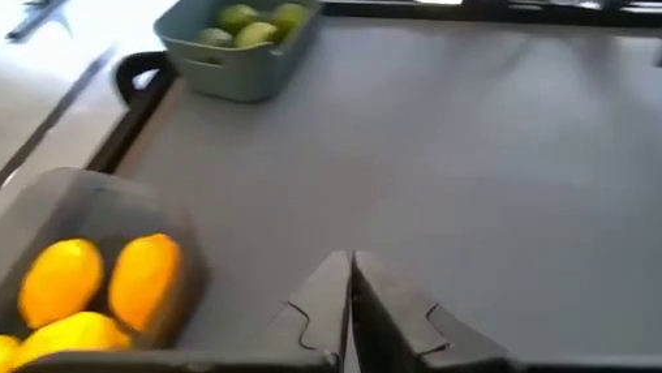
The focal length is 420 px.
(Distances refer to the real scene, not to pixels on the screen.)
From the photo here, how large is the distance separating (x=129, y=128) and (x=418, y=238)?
0.327 metres

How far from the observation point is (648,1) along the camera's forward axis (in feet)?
1.663

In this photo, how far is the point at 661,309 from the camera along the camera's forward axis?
0.302 metres

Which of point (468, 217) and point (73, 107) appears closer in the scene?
point (468, 217)

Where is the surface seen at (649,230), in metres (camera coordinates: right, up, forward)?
(0.252, -0.035, 0.341)

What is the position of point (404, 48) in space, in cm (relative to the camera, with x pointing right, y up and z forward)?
(8.8, 16.6, 51.7)

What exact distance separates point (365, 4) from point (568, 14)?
9.63 inches

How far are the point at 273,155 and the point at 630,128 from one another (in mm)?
343

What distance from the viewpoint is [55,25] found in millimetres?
2371

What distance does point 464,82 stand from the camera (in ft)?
1.542

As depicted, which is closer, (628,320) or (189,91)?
(628,320)

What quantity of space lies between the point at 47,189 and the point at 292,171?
211 mm

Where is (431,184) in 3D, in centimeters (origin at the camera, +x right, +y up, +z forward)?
(9.1, 0.2, 38.7)

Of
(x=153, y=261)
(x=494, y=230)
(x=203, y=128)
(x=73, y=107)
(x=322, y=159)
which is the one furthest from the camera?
(x=73, y=107)

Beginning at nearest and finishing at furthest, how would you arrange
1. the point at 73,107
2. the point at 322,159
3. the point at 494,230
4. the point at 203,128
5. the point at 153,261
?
the point at 153,261
the point at 494,230
the point at 322,159
the point at 203,128
the point at 73,107

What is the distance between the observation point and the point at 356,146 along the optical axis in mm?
424

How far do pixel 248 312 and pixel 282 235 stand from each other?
0.073 m

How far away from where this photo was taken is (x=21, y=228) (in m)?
0.343

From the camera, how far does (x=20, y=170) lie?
1.670 m

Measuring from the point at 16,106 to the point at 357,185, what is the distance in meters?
2.194

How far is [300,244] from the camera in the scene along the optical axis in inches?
14.10

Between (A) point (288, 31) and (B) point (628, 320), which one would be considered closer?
(B) point (628, 320)

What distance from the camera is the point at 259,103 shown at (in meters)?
0.477
